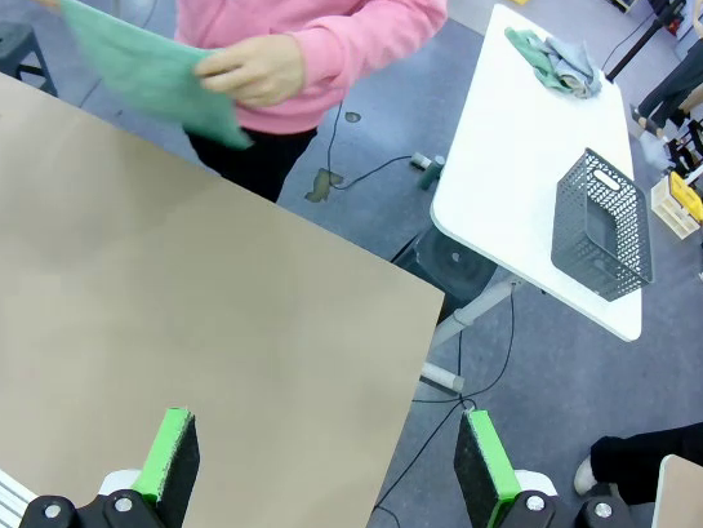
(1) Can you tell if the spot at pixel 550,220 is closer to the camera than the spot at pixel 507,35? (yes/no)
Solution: Yes
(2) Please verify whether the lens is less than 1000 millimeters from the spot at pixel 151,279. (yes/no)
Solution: Yes
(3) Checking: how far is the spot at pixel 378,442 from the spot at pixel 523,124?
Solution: Best guess: 926 millimeters.
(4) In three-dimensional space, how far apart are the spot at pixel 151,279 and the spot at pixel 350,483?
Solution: Close to 427 millimeters.
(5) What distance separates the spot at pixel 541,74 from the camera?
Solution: Looks like 1337 millimeters.
